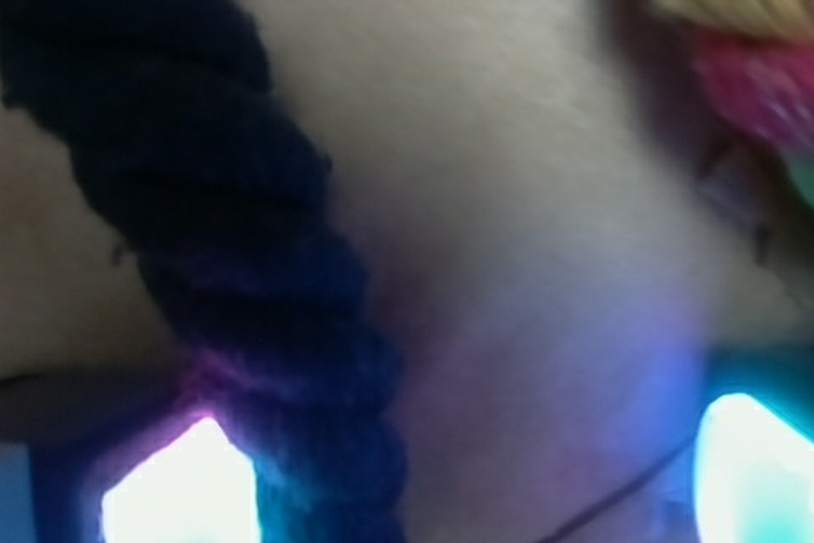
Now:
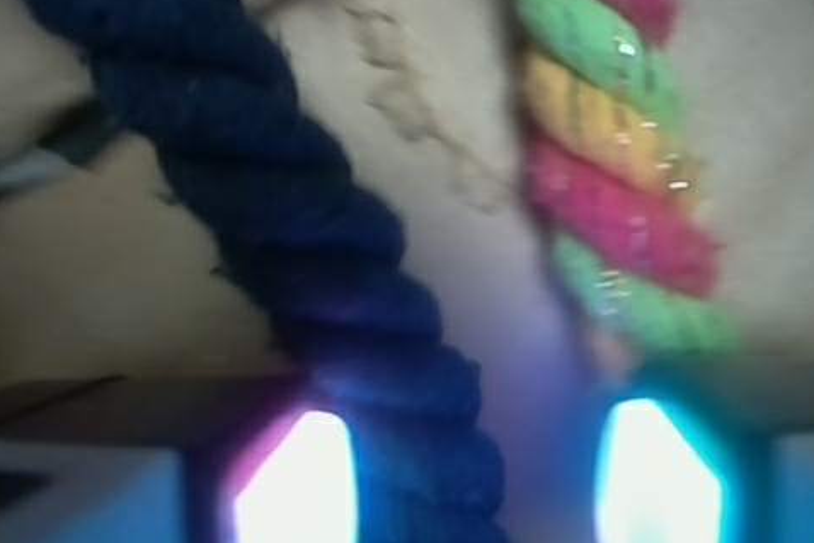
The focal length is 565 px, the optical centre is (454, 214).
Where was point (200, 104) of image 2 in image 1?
moved
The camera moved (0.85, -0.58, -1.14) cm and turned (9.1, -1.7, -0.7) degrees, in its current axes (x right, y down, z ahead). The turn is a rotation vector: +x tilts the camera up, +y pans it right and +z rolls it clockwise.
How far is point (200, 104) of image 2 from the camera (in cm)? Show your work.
In image 1: it moved, so can't triangulate
Depth ~ 5.7 cm
